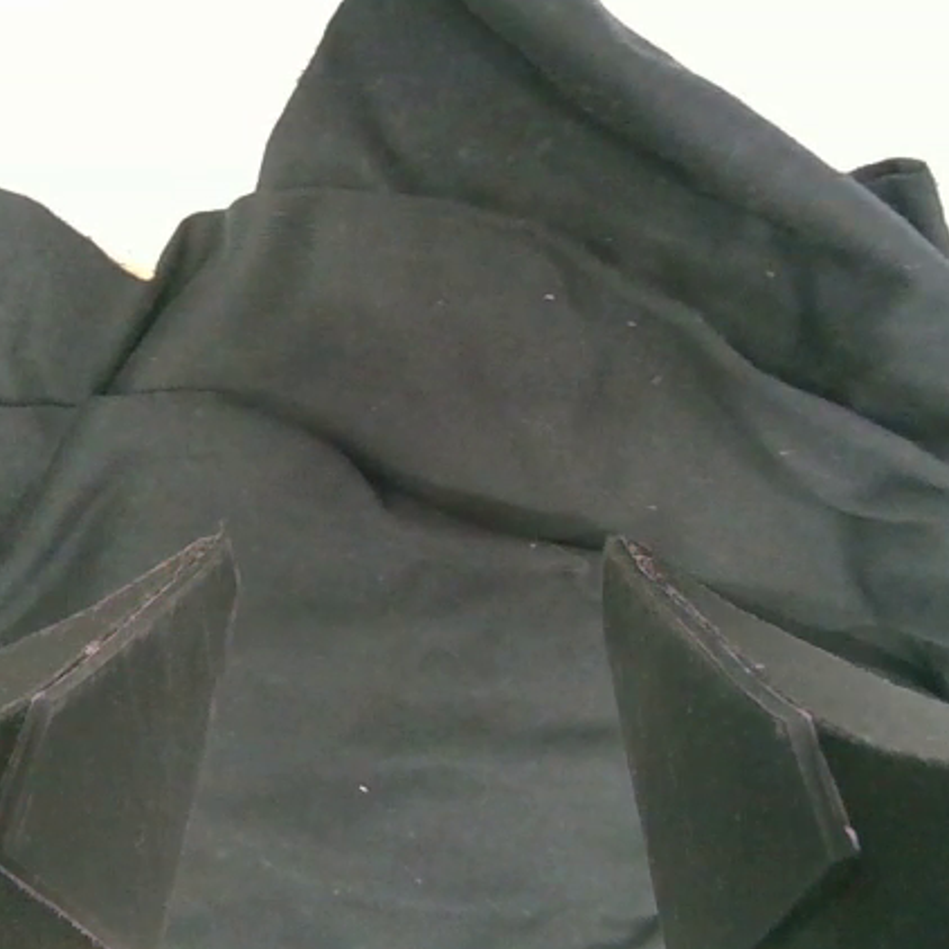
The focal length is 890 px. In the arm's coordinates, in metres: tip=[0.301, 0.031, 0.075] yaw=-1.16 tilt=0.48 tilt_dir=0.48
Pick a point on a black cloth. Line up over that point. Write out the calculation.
Black cloth: at (529, 304)
Going straight down, the gripper lands at: (428, 435)
Gap right in the picture ~ 0.022 m
Gap up in the picture ~ 0.030 m
Picture right, in the arm's axes = (cos(yaw), sin(yaw)) = (cos(-1.16), sin(-1.16)) = (0.399, -0.917)
Picture up, in the arm's axes = (-sin(yaw), cos(yaw)) = (0.917, 0.399)
Move = gap right * picture right + gap up * picture up = 0.022 * (0.399, -0.917) + 0.030 * (0.917, 0.399) = (0.036, -0.008) m
Goal = tip + move = (0.301, 0.031) + (0.036, -0.008) = (0.337, 0.023) m
Distance to move = sqrt(0.036**2 + (-0.008)**2) = 0.037 m
Lined up already (within 0.02 m)? 0.037 >= 0.02, so no
